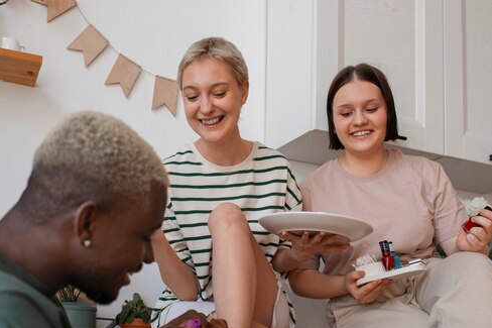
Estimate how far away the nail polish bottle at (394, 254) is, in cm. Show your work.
Edges: (391, 241), (398, 268)
Actual size ≈ 6.6 cm
Size in the image = √((398 - 391)² + (268 - 241)²) = 28 px
Focal length ≈ 660 px
Distance = focal length · actual size / size in the image = 660 · 6.6 / 28 = 155.6 cm
